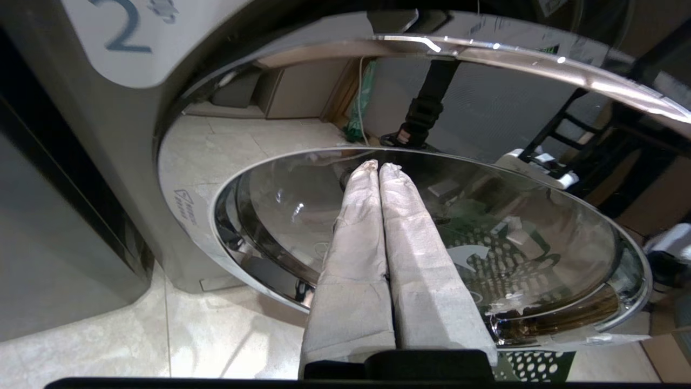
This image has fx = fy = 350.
| estimated depth of pixel [39, 342] | 741 mm |
| spatial distance pixel [180, 362] to the pale tiled floor at [227, 335] | 118 mm |
| true distance pixel [39, 342] to pixel [69, 229] | 463 mm |
